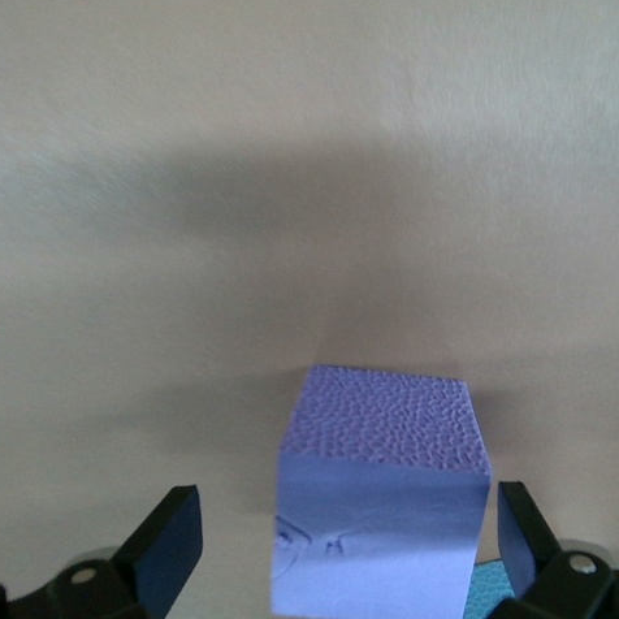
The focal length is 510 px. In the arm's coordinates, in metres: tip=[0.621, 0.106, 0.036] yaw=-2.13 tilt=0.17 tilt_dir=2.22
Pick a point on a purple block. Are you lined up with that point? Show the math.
Purple block: at (384, 466)
Going straight down, the gripper lands at: (349, 492)
Gap right in the picture ≈ 0.012 m
Gap up in the picture ≈ 0.026 m
Picture right, in the arm's axes = (cos(yaw), sin(yaw)) = (cos(-2.13), sin(-2.13)) = (-0.531, -0.848)
Picture up, in the arm's axes = (-sin(yaw), cos(yaw)) = (0.848, -0.531)
Move = gap right · picture right + gap up · picture up = 0.012 · (-0.531, -0.848) + 0.026 · (0.848, -0.531) = (0.016, -0.024) m
Target = tip + move = (0.621, 0.106) + (0.016, -0.024) = (0.637, 0.082) m
Length of the move = √(0.016² + (-0.024)²) = 0.029 m
Lined up (within 0.02 m)? 0.029 ≥ 0.02, so no
